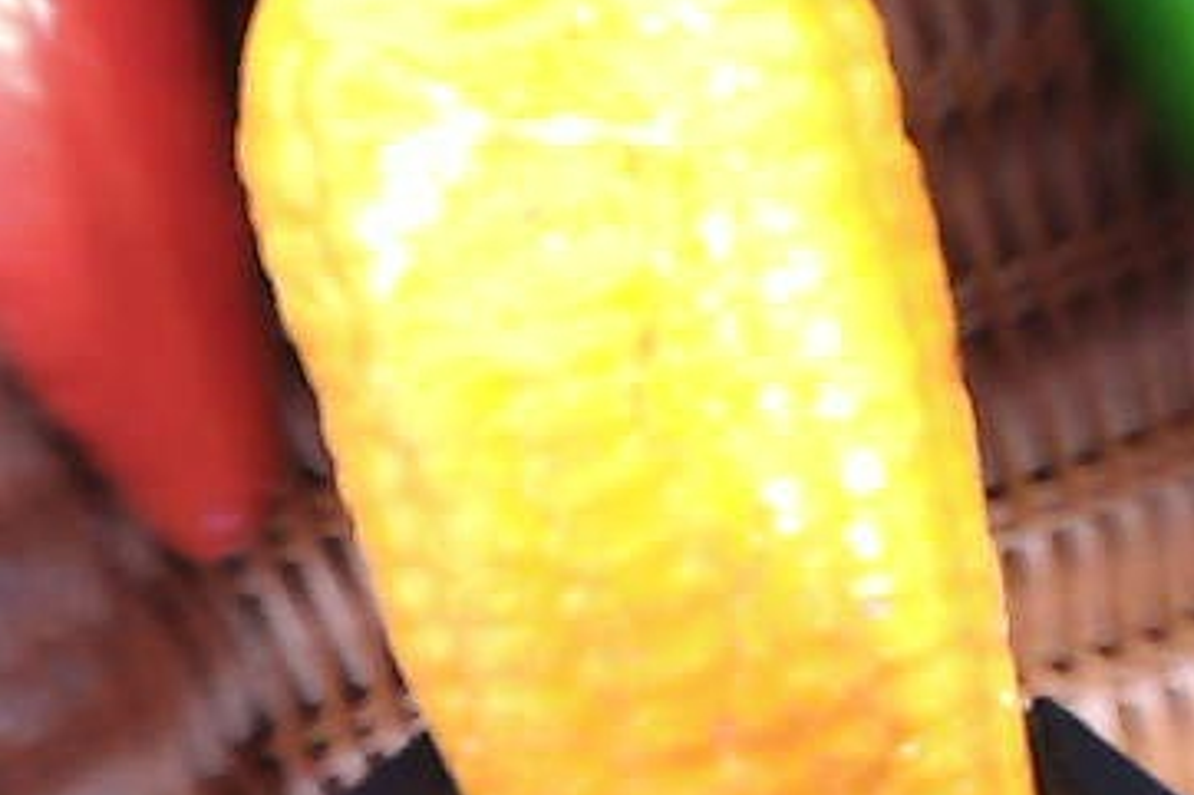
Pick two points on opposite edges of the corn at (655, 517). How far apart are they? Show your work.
True size ≈ 4.1 cm
Edge pixels: (373, 593), (975, 432)
Size in the image = √((975 − 373)² + (593 − 432)²) = 623 px
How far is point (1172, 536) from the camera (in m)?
0.162
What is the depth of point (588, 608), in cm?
9.0
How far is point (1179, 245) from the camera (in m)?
0.157
